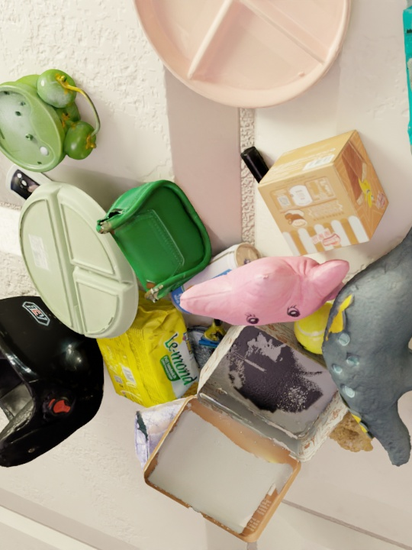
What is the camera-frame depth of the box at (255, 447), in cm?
91.6
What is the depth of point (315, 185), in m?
0.702
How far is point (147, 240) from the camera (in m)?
0.826
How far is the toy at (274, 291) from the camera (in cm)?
79.2
